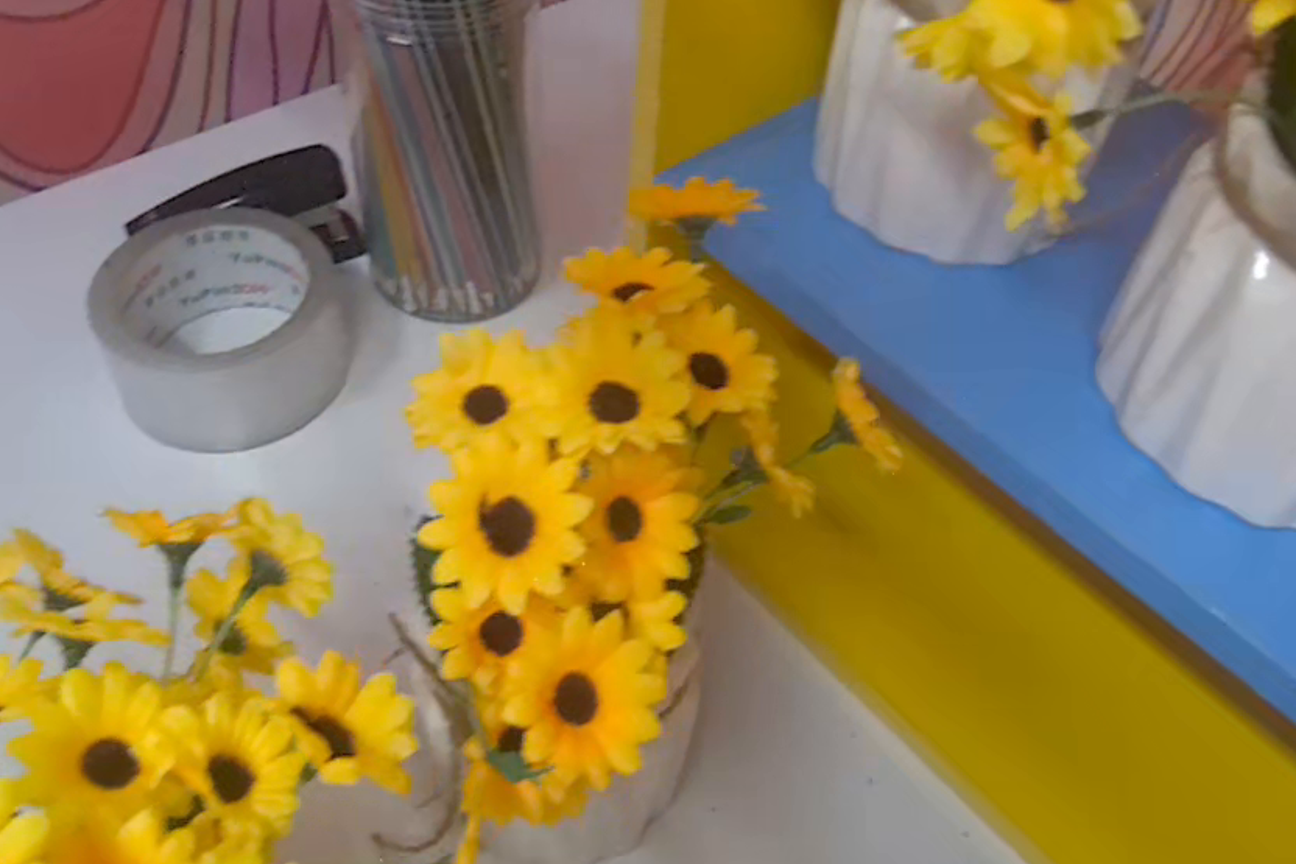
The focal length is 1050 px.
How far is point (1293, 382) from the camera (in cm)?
24.8
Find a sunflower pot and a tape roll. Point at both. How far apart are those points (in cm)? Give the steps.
Sunflower pot: pixel (901, 162), depth ≈ 31.7 cm
Tape roll: pixel (215, 304), depth ≈ 49.0 cm
Difference across the image ≈ 28.4 cm
Depth difference = 49.0 - 31.7 = 17.3 cm
Total distance = √(difference across the image² + depth difference²) = √(28.4² + 17.3²) = 33.3 cm
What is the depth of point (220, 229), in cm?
46.7
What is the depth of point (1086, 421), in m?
0.30
